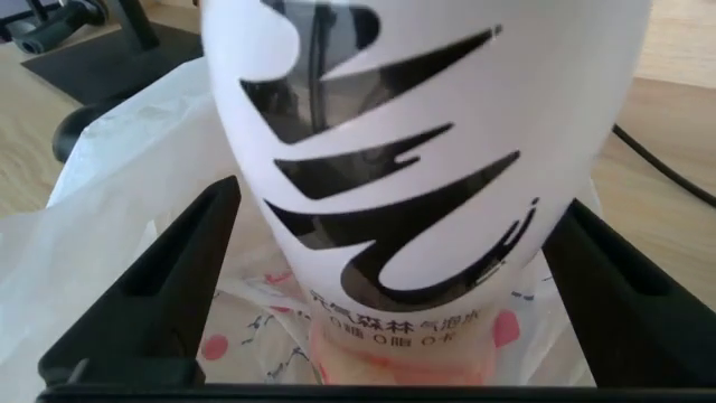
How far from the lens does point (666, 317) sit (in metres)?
0.070

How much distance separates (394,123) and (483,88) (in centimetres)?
1.2

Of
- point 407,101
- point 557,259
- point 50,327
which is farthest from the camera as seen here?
point 50,327

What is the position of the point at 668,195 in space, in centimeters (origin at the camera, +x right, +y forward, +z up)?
(19.8, 23.2, 0.4)

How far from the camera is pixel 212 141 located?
189mm

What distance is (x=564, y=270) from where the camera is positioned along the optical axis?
0.315 ft

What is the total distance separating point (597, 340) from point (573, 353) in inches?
3.36

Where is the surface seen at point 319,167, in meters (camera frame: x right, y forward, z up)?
(-0.006, 0.054, 0.005)

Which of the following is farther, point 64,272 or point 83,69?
point 83,69

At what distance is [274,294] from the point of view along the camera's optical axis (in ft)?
0.632

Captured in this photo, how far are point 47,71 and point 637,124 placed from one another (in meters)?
0.643

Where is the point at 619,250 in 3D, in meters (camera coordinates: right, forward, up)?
(0.061, 0.085, -0.011)

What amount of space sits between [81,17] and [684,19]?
766 millimetres

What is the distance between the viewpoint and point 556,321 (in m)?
0.146

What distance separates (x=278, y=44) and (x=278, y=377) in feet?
0.494

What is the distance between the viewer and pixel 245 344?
6.84 inches

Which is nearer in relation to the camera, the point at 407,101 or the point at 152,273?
the point at 407,101

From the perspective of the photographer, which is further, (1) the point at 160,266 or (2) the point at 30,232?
(2) the point at 30,232

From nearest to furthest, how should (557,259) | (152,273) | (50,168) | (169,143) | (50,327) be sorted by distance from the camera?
(152,273) < (557,259) < (50,327) < (169,143) < (50,168)

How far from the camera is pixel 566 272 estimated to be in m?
0.095

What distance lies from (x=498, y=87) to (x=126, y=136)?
0.562 feet

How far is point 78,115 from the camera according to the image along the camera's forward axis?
315mm

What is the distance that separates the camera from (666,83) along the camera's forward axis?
0.337 m
